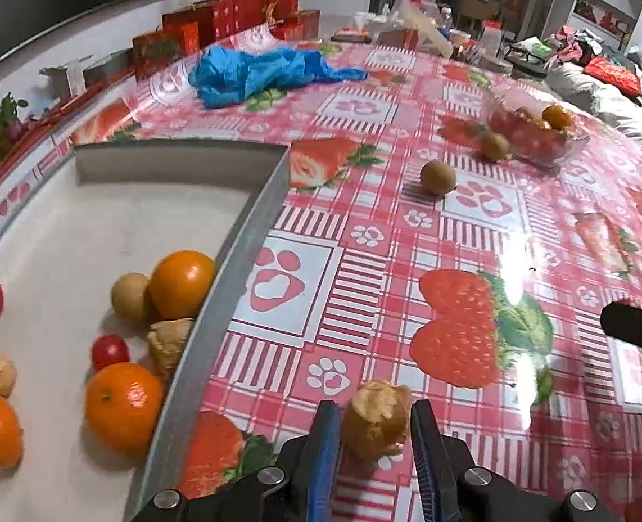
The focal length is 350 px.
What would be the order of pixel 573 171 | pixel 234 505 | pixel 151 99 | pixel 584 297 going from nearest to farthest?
pixel 234 505, pixel 584 297, pixel 573 171, pixel 151 99

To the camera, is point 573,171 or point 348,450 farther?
point 573,171

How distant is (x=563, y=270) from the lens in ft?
0.656

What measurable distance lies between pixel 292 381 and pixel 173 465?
0.065 m

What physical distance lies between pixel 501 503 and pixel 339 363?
10.6 cm

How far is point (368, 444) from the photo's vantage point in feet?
0.343

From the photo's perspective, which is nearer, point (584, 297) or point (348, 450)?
point (348, 450)

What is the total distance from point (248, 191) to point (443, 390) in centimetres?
17.7

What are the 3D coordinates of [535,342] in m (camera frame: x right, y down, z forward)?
(0.118, 0.042, 0.161)

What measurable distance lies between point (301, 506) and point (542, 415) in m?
0.135

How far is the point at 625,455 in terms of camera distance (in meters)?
0.110

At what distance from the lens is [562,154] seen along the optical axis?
0.905 feet

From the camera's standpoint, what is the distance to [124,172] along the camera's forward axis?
250 mm

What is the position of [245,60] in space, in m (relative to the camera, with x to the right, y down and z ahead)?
(-0.111, -0.279, 0.416)

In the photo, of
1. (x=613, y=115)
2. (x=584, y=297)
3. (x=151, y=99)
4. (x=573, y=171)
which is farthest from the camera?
(x=613, y=115)

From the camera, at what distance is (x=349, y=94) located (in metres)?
0.376

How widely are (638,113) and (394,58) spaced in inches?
60.06

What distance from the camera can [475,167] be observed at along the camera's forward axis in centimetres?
27.8

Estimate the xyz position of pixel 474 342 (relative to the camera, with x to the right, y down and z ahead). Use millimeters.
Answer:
(79, 41, 162)

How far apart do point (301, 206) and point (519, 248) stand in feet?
0.498

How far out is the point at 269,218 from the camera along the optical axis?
0.680ft

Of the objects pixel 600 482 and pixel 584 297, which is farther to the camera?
pixel 584 297

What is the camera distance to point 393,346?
0.161 meters
